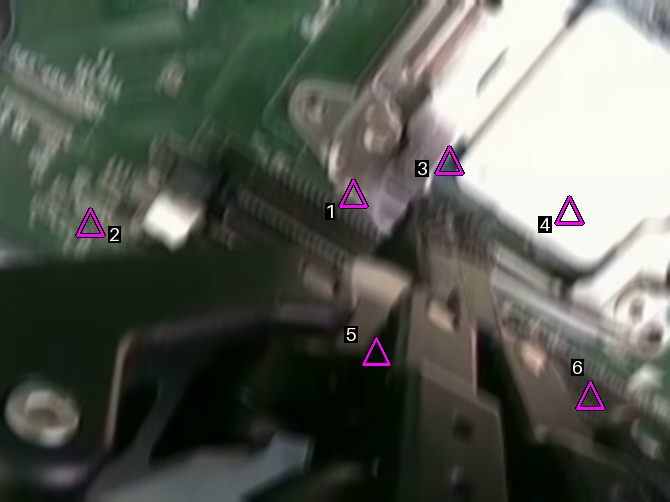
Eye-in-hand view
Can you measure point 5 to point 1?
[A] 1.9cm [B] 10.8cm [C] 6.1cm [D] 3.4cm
[C] 6.1cm
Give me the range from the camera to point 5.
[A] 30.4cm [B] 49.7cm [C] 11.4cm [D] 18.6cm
[C] 11.4cm
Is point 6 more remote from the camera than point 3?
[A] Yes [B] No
[A] Yes
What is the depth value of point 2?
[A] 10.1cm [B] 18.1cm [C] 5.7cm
[B] 18.1cm
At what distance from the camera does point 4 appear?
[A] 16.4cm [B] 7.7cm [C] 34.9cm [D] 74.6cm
[A] 16.4cm
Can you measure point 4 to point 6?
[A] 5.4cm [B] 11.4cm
[A] 5.4cm
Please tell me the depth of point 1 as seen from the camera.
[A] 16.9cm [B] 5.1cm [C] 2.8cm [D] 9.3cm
[A] 16.9cm
